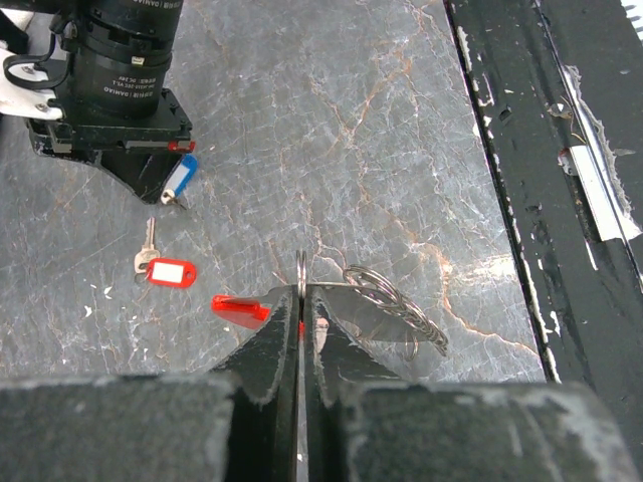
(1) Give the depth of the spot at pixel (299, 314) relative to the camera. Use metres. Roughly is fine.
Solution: Roughly 0.12 metres.
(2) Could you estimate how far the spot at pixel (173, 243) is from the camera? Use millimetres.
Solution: Roughly 374 millimetres.
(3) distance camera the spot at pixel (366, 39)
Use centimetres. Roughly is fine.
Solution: Roughly 39 centimetres.
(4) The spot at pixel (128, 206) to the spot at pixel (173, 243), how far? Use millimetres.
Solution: Roughly 71 millimetres.
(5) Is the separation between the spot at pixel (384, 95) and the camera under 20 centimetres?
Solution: No.
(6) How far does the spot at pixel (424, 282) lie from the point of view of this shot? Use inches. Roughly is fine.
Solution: Roughly 12 inches.
